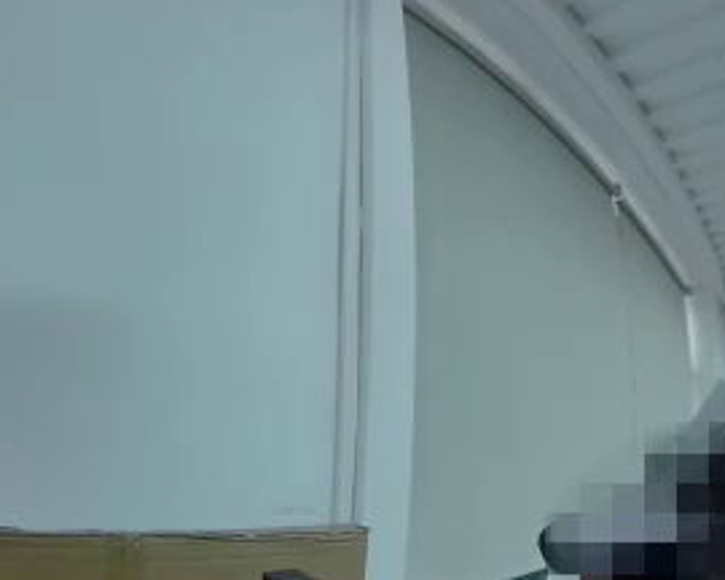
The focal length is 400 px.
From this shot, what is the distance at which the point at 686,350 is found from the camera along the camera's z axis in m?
2.896

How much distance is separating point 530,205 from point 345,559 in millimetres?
1422

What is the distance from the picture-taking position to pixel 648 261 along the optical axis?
2.544 m

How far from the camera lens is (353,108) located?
776 millimetres

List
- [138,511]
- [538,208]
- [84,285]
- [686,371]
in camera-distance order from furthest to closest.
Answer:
[686,371] > [538,208] > [84,285] > [138,511]

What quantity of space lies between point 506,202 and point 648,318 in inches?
60.67

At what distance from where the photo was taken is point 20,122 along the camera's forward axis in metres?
0.418

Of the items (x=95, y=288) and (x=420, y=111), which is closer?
(x=95, y=288)

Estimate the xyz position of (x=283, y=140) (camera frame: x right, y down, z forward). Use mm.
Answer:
(-118, -237, 653)

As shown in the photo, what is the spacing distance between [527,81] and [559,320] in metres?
1.060

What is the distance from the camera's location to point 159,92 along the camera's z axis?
1.800 ft

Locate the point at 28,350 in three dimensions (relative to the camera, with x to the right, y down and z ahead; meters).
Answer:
(-0.345, 0.038, 0.344)

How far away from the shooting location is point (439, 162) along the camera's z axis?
1222mm

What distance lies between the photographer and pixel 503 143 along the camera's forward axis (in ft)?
5.050

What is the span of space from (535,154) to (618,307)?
850mm

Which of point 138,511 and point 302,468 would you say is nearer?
point 138,511

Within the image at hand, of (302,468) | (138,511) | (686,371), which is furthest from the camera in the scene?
(686,371)

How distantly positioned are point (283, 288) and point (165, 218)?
0.584 ft

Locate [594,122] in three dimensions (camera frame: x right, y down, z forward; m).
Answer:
(1.142, -0.896, 2.001)

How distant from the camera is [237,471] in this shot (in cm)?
43.4

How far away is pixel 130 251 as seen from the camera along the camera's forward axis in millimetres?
451

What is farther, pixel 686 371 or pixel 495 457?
pixel 686 371

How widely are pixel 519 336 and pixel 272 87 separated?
3.138ft
